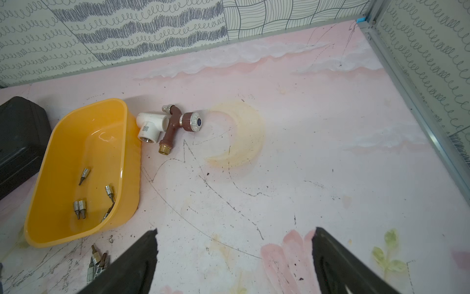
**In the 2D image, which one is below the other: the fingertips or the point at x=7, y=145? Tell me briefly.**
In the 2D image, the fingertips are below the point at x=7, y=145.

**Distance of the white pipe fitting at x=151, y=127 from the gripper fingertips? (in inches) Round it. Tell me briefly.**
About 12 in.

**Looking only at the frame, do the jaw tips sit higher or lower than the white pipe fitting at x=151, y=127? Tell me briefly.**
In the frame, the jaw tips appear lower than the white pipe fitting at x=151, y=127.

